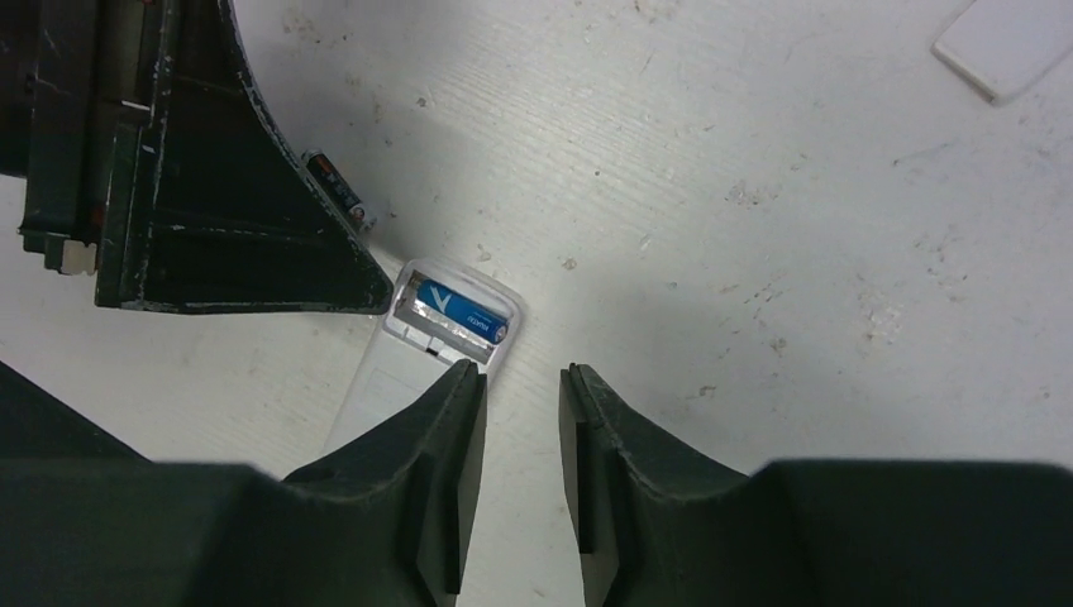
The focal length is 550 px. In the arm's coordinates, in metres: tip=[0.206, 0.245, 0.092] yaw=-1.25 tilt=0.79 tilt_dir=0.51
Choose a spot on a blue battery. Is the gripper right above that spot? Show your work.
Blue battery: at (459, 309)
Where the gripper would land: (561, 325)
Gap right in the picture: about -0.039 m
Gap up in the picture: about 0.008 m
Picture right, in the arm's axes = (cos(yaw), sin(yaw)) = (cos(-1.25), sin(-1.25)) = (0.315, -0.949)
Picture up, in the arm's axes = (-sin(yaw), cos(yaw)) = (0.949, 0.315)
Move = gap right * picture right + gap up * picture up = -0.039 * (0.315, -0.949) + 0.008 * (0.949, 0.315) = (-0.005, 0.040) m
Goal = tip + move = (0.206, 0.245) + (-0.005, 0.040) = (0.201, 0.285) m
Distance to move = sqrt((-0.005)^2 + 0.040^2) = 0.040 m
Lined up (within 0.02 m)? 0.040 >= 0.02, so no
